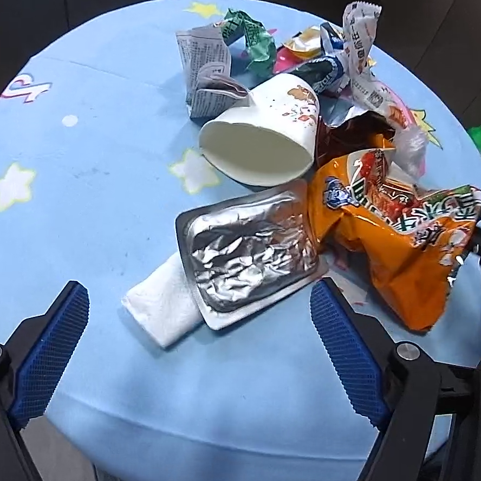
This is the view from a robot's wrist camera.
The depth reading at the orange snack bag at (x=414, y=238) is 17.4 centimeters.
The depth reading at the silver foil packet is 18.9 centimeters.
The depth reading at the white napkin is 17.2 centimeters.
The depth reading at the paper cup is 20.7 centimeters.
